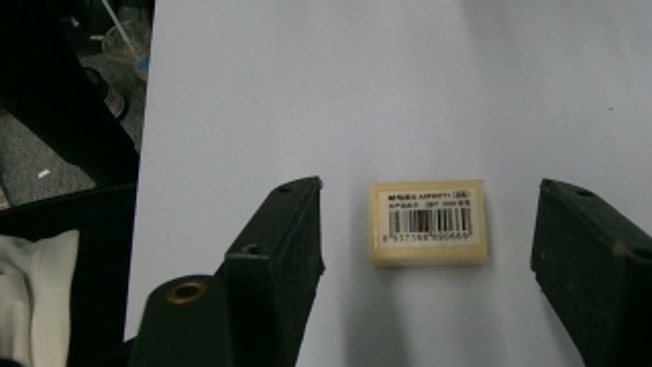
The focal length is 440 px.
If the robot grabbed at the view's centre and missed the barcoded eraser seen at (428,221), which way should the next attempt move, left or right?
=> Right
A crop window starts centred on the image; to bring it closer to the barcoded eraser, should it slide left or right?
=> Right
